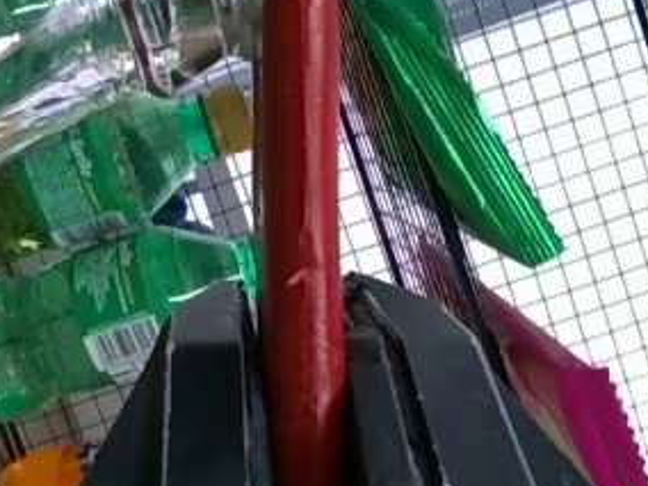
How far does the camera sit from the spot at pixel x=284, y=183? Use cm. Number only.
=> 7
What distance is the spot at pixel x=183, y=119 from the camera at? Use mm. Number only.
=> 365
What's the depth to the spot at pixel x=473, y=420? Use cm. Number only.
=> 7
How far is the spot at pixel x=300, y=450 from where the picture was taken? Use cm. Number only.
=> 7
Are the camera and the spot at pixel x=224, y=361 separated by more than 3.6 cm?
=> yes
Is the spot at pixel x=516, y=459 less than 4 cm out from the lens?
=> no
